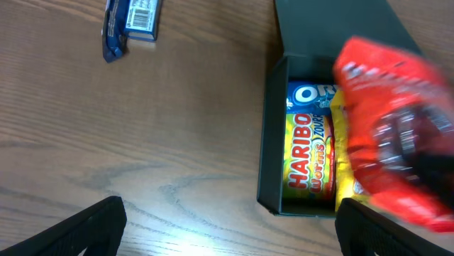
[request] If the yellow candy packet near (350, 189) is handed over to where the dark blue packet near (114, 38) sits, which way does it travel in the image, left or right? Return JSON.
[reply] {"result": "left"}
[request] If the dark blue packet near (114, 38) were mistakenly moved to exactly where the blue Oreo packet near (309, 95) is, would it shift to the left or right? Return JSON.
[reply] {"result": "right"}
[request] Which way must the camera pan, right or left, for the yellow candy packet near (350, 189) to arrive at the middle of the frame? Return JSON.
[reply] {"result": "right"}
[request] From the camera's view, if the gripper moved a little rightward, would the space between it and the blue Oreo packet near (309, 95) get larger or smaller? Return JSON.
[reply] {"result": "smaller"}
